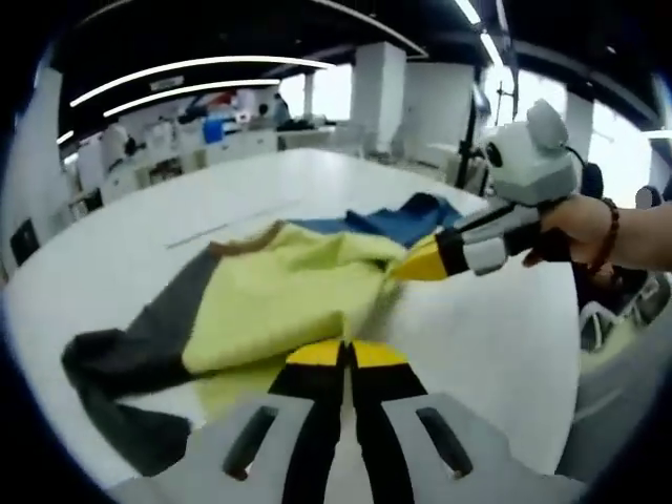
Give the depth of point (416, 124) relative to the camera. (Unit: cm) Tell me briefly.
Point (416, 124) appears at a camera distance of 398.8 centimetres.

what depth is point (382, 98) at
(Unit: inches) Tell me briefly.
Seen from the camera, point (382, 98) lies at a depth of 134.1 inches.

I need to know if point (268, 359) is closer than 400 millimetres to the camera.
Yes.

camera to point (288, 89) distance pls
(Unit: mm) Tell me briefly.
The camera is separated from point (288, 89) by 4954 millimetres.

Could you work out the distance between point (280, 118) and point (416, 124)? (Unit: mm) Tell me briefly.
The distance separating point (280, 118) and point (416, 124) is roughly 2763 millimetres.

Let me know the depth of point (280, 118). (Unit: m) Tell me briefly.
Along the camera's viewing axis, point (280, 118) is 3.775 metres out.

